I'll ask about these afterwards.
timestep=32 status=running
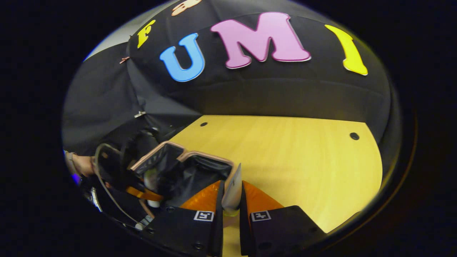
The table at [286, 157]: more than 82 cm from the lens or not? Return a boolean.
False
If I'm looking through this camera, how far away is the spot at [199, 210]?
Approximately 7.1 cm.
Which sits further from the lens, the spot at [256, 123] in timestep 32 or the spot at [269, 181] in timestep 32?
The spot at [256, 123] in timestep 32.
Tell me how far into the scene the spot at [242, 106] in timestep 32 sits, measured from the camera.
Approximately 61.8 cm.
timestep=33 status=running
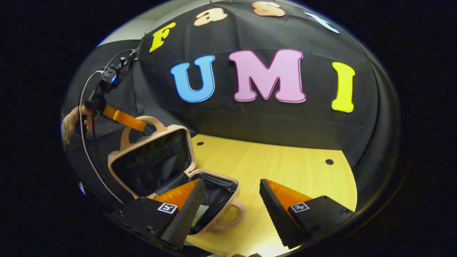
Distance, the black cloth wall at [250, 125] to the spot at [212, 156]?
Approximately 30.8 cm.
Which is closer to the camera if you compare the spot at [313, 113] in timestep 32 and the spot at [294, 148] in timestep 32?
The spot at [294, 148] in timestep 32.
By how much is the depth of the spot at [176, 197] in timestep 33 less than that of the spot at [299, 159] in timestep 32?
23.6 cm.
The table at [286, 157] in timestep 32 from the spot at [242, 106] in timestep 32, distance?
Approximately 39.4 cm.
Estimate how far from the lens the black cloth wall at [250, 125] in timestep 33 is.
Approximately 67.3 cm.
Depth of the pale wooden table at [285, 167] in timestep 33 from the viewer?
Approximately 49.7 cm.
